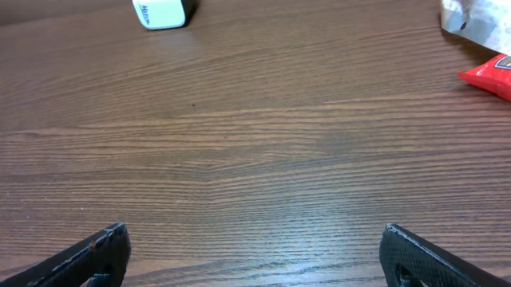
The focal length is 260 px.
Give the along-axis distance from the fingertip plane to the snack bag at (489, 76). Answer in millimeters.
165mm
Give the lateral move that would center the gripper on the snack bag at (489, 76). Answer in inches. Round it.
Right 8in
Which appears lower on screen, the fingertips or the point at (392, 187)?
The fingertips
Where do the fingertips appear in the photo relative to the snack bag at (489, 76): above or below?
Below
